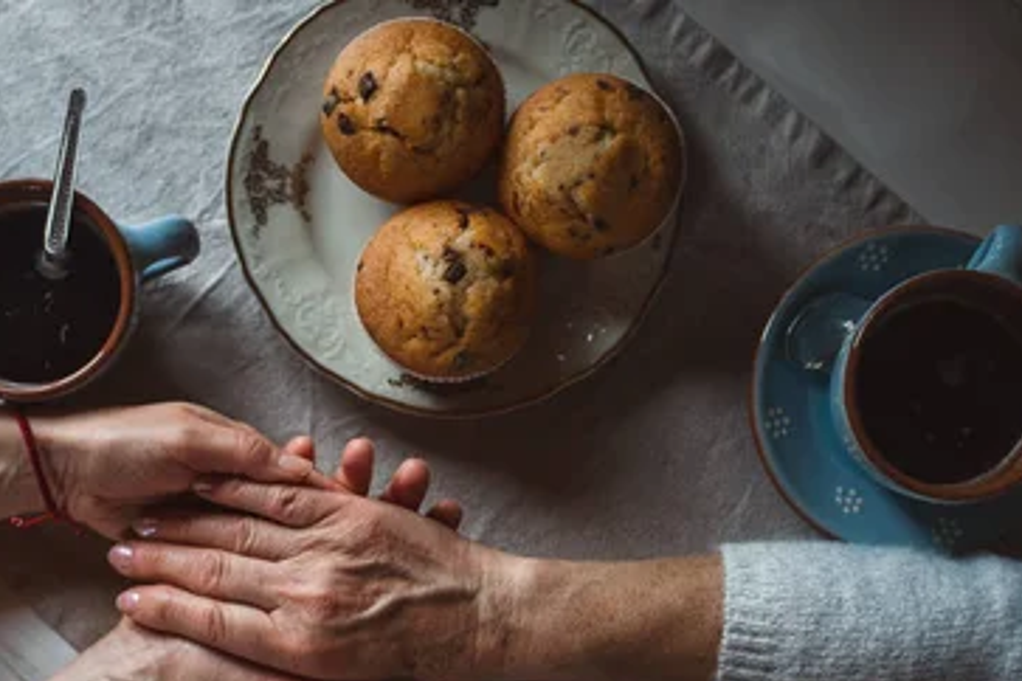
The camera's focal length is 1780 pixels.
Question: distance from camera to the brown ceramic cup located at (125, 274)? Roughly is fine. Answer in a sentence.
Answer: The brown ceramic cup located at (125, 274) sits 29 inches from the camera.

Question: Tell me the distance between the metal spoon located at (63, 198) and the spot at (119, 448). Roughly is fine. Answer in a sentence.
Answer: Measured in 3D, the distance from the metal spoon located at (63, 198) to the spot at (119, 448) is 4 inches.

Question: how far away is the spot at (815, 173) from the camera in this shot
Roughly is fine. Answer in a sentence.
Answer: The image puts the spot at (815, 173) at a depth of 31 inches.

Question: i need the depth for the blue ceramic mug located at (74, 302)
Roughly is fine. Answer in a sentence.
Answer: Along the camera's viewing axis, the blue ceramic mug located at (74, 302) is 30 inches out.

